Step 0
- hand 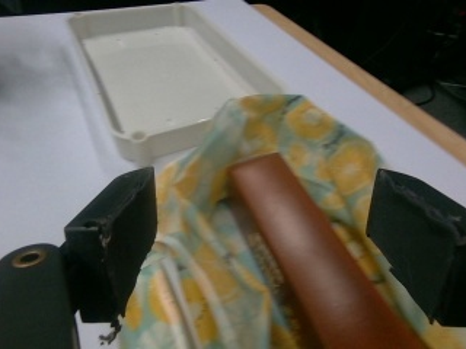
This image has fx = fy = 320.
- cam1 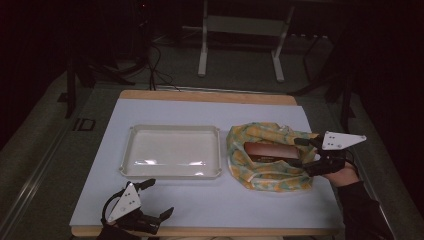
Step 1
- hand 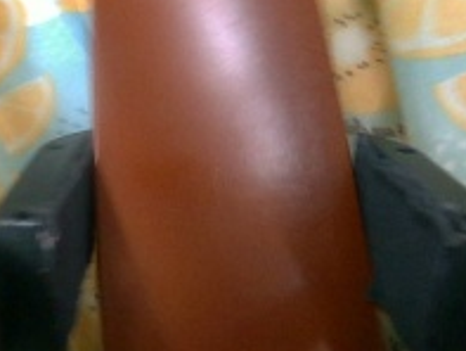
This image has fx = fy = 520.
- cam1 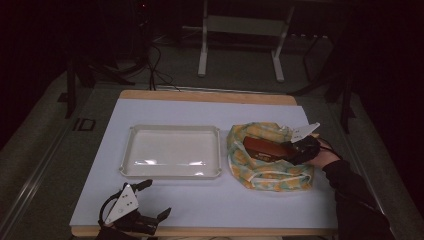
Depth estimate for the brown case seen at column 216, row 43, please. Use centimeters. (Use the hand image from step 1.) about 9.5 cm
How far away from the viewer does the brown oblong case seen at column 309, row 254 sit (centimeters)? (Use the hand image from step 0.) about 20.9 cm
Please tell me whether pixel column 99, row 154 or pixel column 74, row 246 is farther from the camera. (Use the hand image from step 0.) pixel column 99, row 154
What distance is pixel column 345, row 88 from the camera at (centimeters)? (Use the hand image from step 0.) about 46.7 cm
